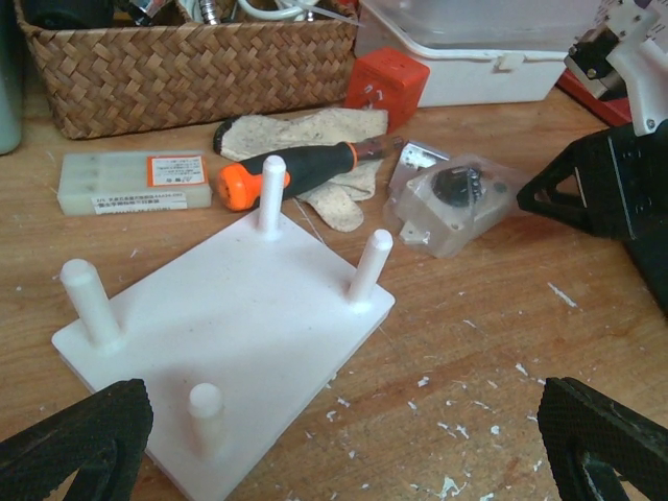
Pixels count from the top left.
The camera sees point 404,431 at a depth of 23 centimetres.
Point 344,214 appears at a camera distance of 32 centimetres.
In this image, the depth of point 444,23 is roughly 41 centimetres.
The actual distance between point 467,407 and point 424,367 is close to 3 centimetres.
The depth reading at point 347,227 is 32 centimetres.
